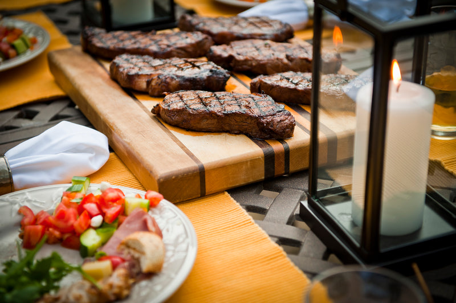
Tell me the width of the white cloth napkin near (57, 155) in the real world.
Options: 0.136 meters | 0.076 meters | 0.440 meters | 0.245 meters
0.076 meters
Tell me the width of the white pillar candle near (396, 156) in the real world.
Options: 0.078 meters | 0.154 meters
0.078 meters
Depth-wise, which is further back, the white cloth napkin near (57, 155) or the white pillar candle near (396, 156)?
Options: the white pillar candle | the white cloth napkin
the white cloth napkin
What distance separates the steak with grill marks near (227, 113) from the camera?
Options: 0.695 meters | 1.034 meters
1.034 meters
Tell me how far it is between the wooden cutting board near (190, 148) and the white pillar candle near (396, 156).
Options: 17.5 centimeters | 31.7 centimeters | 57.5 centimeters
31.7 centimeters
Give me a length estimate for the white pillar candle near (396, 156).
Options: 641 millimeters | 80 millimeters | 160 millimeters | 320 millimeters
160 millimeters
